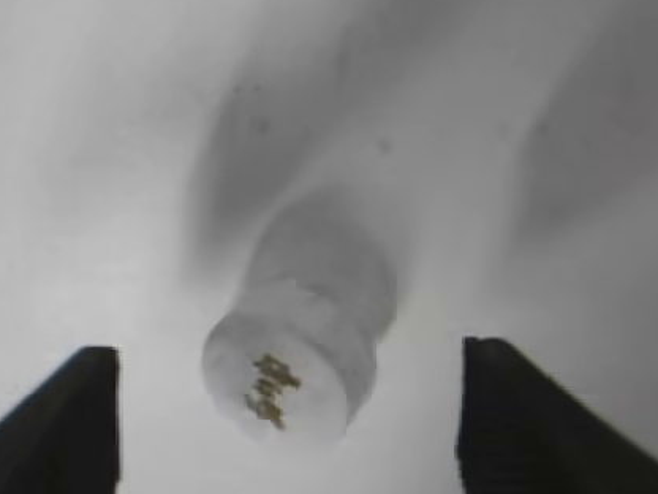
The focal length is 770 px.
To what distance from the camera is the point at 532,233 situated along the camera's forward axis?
14.2cm

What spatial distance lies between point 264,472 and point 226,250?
0.174ft

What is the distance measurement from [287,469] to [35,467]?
0.088m

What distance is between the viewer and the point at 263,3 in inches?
5.05

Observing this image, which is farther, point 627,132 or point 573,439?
point 627,132

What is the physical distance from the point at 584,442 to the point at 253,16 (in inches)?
3.28

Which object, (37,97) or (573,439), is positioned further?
(37,97)

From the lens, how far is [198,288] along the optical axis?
151 mm

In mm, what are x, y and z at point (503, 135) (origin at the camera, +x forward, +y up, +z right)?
(135, 19, 30)

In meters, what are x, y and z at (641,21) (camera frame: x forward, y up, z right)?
(0.126, 0.036, 0.049)

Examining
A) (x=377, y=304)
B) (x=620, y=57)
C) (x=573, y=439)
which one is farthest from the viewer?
(x=377, y=304)

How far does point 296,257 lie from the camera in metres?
0.145

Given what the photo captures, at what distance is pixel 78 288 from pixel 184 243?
0.025 meters

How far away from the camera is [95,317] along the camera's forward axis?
15.6cm

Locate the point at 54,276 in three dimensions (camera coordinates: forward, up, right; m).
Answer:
(0.152, -0.006, -0.054)

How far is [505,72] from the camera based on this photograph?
0.130 m

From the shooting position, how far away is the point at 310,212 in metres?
0.143

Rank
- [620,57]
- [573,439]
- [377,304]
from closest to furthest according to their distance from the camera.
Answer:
1. [573,439]
2. [620,57]
3. [377,304]

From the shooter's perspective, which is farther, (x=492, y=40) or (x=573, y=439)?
(x=492, y=40)

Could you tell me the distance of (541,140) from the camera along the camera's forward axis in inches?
5.30

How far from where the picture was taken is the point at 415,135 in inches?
5.34

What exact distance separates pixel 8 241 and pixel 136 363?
35mm
